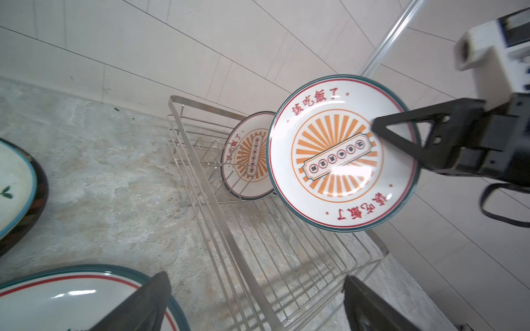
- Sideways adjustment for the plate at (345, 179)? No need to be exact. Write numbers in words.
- Right: eleven centimetres.
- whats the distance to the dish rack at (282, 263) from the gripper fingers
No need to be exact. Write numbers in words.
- Twenty-seven centimetres.
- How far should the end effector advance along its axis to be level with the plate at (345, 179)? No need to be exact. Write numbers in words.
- Fourteen centimetres.
